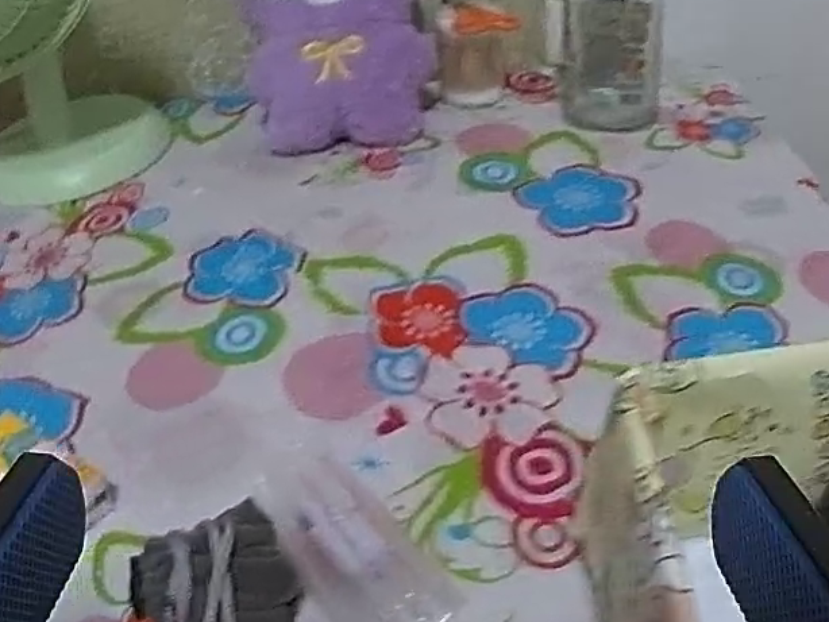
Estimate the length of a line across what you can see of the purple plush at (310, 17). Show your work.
Actual size ~ 12.6 cm
Edge pixels: (248, 22), (412, 10)
Size in pixels = sqrt((412 - 248)**2 + (22 - 10)**2) = 164 px
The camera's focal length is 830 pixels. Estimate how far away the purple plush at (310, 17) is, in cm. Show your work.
Distance = focal length * actual size / size in pixels = 830 * 12.6 / 164 = 63.8 cm
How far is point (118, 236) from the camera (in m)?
0.54
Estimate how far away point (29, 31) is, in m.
0.51
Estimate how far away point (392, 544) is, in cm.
29.9
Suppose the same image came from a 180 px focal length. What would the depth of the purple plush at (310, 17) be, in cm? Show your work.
Distance = focal length * actual size / size in pixels = 180 * 12.6 / 164 = 13.8 cm
